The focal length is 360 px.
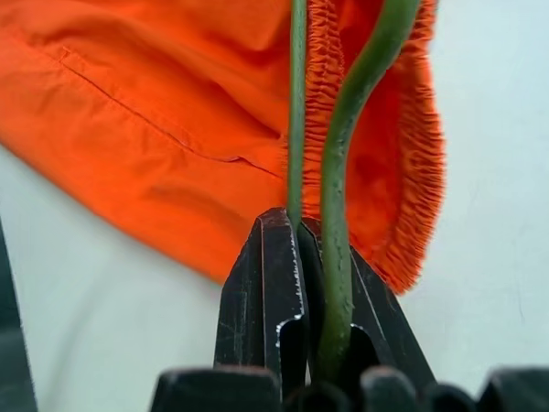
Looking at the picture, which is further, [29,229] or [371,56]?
[29,229]

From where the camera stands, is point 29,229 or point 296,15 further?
point 29,229

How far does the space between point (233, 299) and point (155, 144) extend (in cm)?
12.9

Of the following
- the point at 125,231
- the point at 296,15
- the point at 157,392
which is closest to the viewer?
the point at 157,392

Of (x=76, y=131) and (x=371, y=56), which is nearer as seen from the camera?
(x=371, y=56)

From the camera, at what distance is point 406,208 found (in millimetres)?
97

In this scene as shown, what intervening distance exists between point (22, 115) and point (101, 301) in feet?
0.337

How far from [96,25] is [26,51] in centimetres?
4.0

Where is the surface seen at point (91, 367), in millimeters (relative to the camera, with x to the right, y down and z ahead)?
(-85, 75, 165)

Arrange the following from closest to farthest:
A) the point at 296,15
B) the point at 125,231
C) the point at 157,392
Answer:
the point at 157,392
the point at 296,15
the point at 125,231

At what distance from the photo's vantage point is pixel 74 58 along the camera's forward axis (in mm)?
185

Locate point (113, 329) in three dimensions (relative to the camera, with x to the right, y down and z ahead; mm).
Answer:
(-77, 59, 170)

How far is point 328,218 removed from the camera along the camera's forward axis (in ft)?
0.217

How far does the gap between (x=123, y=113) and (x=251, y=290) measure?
0.146 meters

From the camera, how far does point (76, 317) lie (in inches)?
6.61

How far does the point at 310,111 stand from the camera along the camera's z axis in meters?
0.092

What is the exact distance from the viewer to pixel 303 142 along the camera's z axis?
9.1 cm

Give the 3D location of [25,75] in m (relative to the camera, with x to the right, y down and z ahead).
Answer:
(-0.130, -0.068, 0.181)

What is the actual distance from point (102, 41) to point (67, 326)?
0.145 m

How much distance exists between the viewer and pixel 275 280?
64 mm

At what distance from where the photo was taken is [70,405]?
15.9cm

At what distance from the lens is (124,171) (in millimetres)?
172

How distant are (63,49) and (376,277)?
20.2 cm
